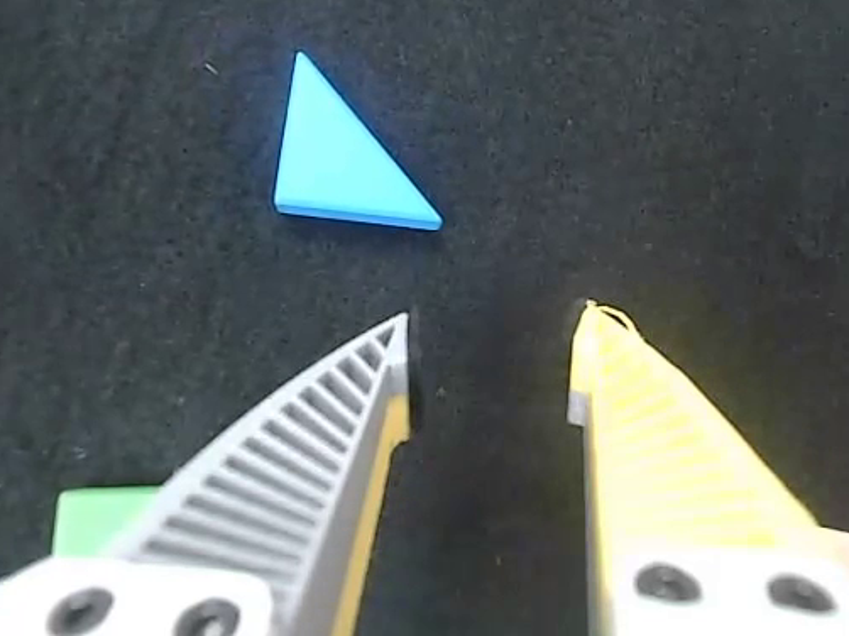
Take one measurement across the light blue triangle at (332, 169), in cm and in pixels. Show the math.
Actual size: about 2.4 cm
Edges: (282, 212), (373, 136)
Apparent size = sqrt((373 - 282)^2 + (212 - 136)^2) = 119 px
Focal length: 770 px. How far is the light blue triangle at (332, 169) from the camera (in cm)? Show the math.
Depth = focal length * actual size / apparent size = 770 * 2.4 / 119 = 15.5 cm
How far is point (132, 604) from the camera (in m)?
0.07
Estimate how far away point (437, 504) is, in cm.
15.2
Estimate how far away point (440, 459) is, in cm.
15.4
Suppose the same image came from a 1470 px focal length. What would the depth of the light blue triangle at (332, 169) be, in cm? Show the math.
Depth = focal length * actual size / apparent size = 1470 * 2.4 / 119 = 29.6 cm
